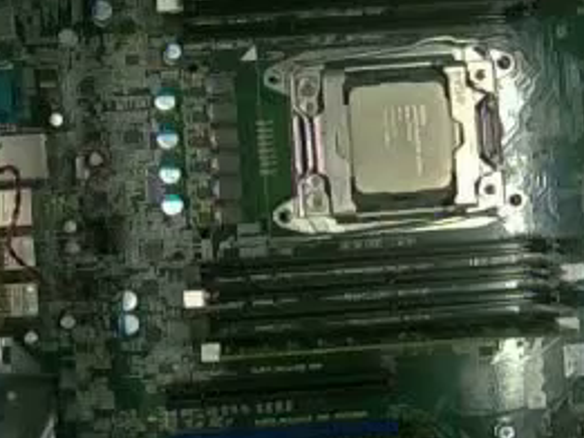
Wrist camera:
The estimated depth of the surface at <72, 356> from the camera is 34.9 cm.
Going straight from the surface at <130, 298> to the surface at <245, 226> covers 5.4 cm.
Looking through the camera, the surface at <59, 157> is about 34.7 cm away.
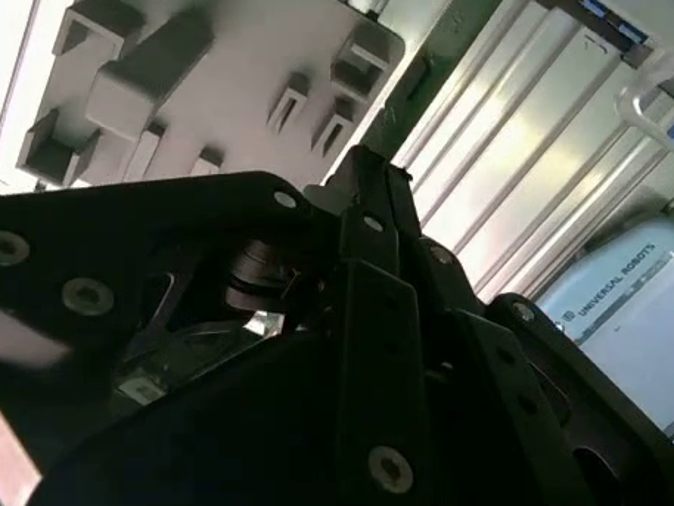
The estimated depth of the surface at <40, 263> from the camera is 7.5 cm.
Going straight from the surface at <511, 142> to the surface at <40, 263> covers 40.2 cm.
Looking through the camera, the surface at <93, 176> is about 45.0 cm away.
